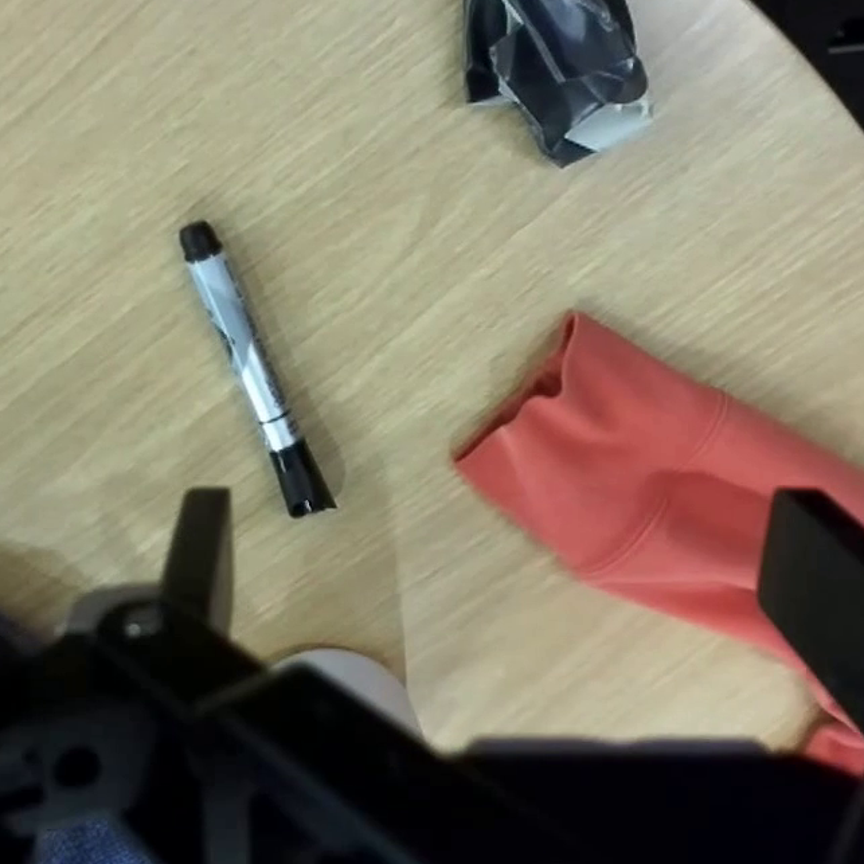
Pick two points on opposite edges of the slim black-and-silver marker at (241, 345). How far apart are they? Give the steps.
Physical size ≈ 13.3 cm
Edge pixels: (189, 223), (314, 513)
Size in pixels = √((314 − 189)² + (513 − 223)²) = 316 px
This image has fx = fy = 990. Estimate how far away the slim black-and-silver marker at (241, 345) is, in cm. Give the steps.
Depth = focal length × physical size ÷ size in pixels = 990 × 13.3 ÷ 316 = 41.7 cm
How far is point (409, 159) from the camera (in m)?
0.39
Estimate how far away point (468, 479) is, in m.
0.43
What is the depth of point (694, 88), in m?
0.39
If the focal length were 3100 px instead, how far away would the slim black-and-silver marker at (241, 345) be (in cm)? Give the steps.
Depth = focal length × physical size ÷ size in pixels = 3100 × 13.3 ÷ 316 = 130.5 cm
